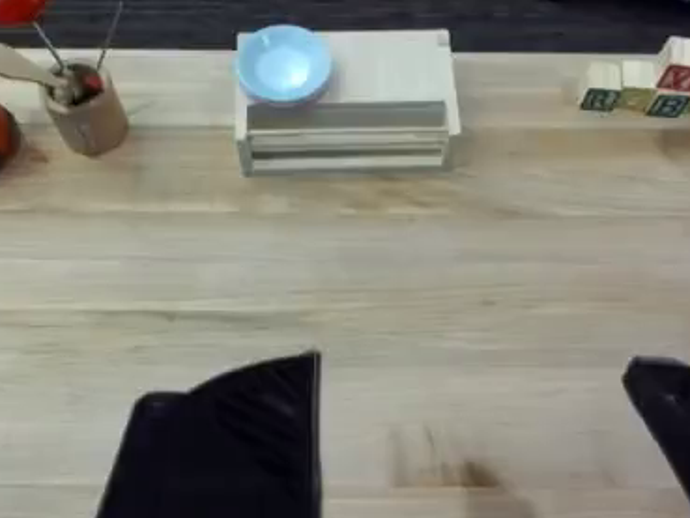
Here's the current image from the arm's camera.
1. i wonder if the light blue dish at [285, 62] is wider than 0.1 meters
Write 1 for yes and 0 for no.
0
2. Range to the light blue dish at [285, 62] in m?
around 0.570 meters
